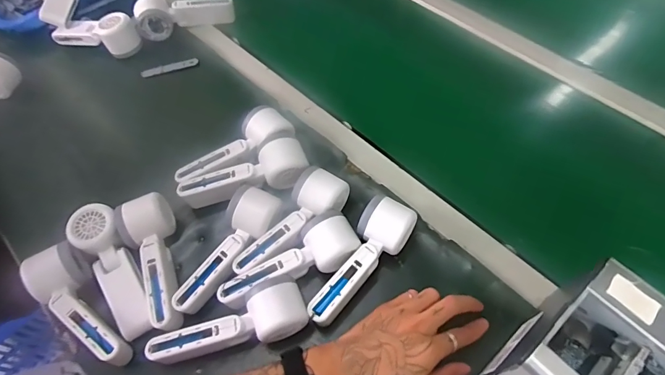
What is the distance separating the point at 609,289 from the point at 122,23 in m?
0.759

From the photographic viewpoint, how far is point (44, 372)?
0.911 meters

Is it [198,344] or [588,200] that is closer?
[198,344]

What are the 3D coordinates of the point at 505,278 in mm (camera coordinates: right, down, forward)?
(200, 105, 475)

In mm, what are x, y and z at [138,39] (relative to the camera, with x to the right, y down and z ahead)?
(-335, -256, 712)

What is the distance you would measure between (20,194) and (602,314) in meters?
0.740

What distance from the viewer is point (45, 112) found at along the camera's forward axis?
2.414 ft

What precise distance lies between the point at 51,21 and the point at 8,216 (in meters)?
0.361

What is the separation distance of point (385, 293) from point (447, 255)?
3.44 inches

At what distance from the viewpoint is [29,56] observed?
0.752 m

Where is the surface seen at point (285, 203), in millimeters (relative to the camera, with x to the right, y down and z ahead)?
(-60, 21, 523)

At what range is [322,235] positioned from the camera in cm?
48.2

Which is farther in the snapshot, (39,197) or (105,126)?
(105,126)

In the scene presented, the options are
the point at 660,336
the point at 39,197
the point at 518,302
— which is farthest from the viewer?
the point at 39,197

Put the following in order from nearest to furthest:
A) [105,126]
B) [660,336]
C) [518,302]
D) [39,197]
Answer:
[660,336] → [518,302] → [39,197] → [105,126]

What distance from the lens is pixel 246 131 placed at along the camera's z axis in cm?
57.0

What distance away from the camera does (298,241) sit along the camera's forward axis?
489 millimetres

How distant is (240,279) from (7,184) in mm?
402

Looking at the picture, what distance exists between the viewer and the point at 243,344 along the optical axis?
1.514 feet

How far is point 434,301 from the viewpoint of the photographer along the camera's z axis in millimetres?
434

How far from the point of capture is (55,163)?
0.662 m

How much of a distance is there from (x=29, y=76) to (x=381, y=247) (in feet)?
2.304
